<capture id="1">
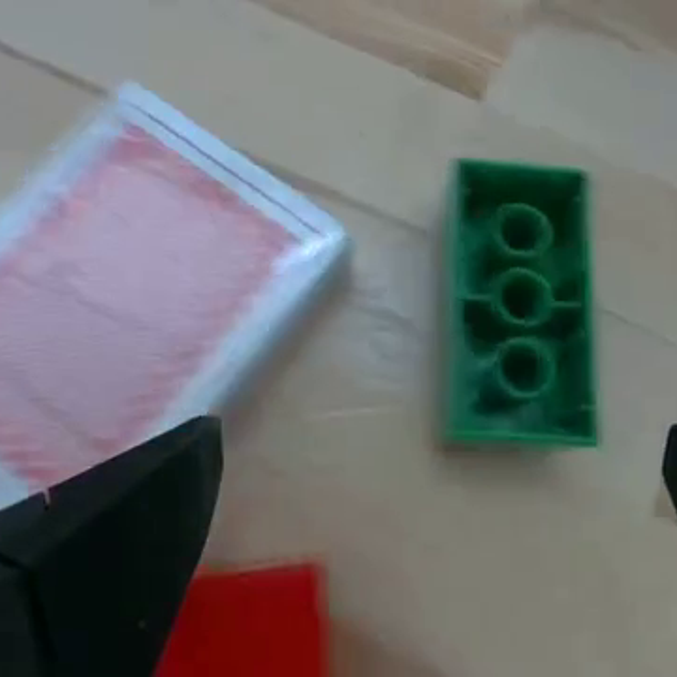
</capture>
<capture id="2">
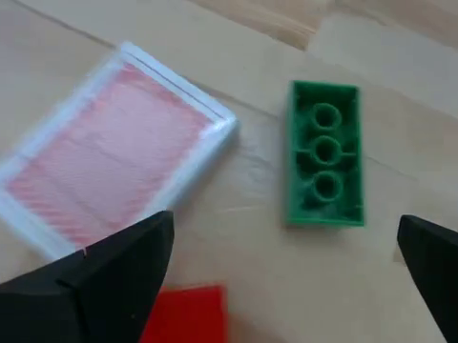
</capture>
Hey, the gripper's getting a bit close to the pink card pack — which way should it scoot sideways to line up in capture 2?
left
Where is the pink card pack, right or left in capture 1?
left
